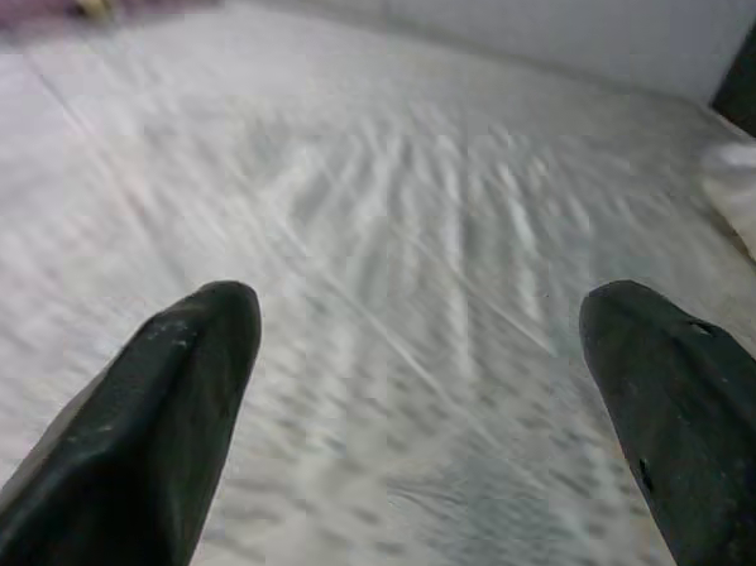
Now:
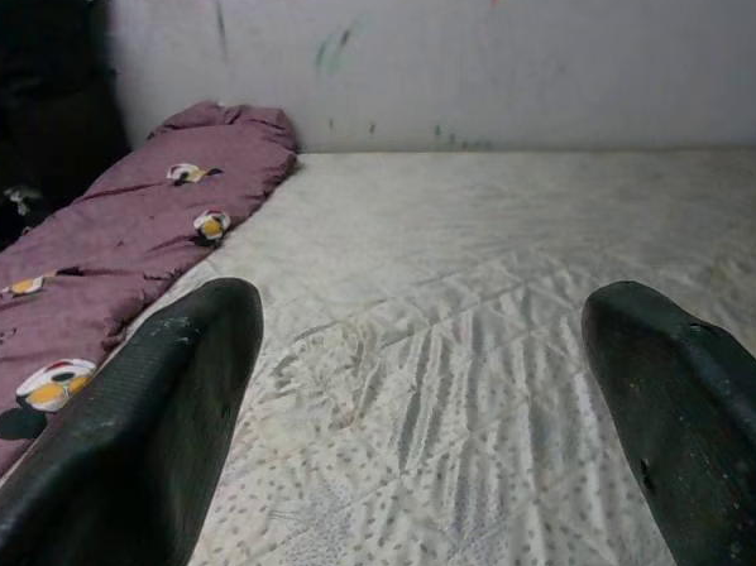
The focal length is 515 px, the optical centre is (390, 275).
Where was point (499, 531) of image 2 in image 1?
[412, 300]
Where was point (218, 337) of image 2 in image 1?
on the gripper
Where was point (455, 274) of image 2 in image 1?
[386, 103]
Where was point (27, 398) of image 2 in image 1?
out of view
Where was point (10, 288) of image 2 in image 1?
out of view
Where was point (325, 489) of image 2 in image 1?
[184, 227]
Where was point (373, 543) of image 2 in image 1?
hidden
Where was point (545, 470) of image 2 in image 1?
[472, 261]
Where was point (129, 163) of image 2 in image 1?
out of view
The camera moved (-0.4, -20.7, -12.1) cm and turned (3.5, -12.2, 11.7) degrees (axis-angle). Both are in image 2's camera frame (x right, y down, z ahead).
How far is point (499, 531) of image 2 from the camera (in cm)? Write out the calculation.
Match in image 1: (412, 300)
Lens distortion: small
Without the rotation = (412, 300) rotated by (-3.5, 12.2, -11.7) degrees = (532, 316)
Parallax in y = 316 - 531 = -215 px
Pixels from centre = 316 - 275 = 41 px
Depth = (focal length * move down - pixels from centre * move ahead) / parallax = (515 * (-20.7) - 41 * (-12.1)) / (-215) = (-10660.5 - (-496.1)) / (-215) = -10164.4 / (-215) = 47.3 cm
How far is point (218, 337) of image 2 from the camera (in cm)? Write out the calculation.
Match in image 1: it moves with the camera, so can't triangulate
Depth: about 8.0 cm
